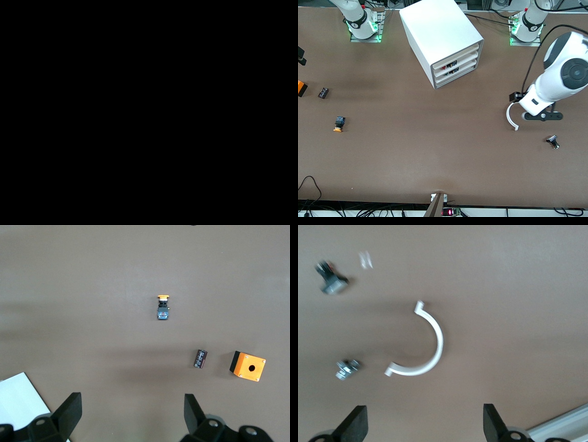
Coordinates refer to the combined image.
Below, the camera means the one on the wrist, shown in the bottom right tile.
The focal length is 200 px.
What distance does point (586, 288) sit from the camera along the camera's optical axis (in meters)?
0.413

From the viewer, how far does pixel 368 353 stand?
476 mm

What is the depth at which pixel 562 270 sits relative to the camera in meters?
0.405

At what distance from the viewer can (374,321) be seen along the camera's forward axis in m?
0.454

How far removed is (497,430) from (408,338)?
0.367 metres

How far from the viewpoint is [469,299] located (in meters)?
0.430

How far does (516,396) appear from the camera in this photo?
489 millimetres

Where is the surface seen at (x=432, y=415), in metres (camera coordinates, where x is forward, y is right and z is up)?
(0.515, -0.028, -0.214)

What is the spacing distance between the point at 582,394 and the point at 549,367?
0.113 meters

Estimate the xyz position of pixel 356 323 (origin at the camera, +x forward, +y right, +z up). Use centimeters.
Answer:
(45.7, -20.2, 2.3)

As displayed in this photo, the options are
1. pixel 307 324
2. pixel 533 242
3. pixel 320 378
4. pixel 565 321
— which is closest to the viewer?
pixel 533 242

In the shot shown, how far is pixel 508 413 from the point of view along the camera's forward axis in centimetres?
50.3

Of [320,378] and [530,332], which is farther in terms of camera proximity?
[320,378]

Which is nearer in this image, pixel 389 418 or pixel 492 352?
pixel 492 352

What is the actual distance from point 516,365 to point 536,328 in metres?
0.097

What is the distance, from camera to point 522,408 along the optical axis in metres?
0.497

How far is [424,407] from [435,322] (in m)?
0.230
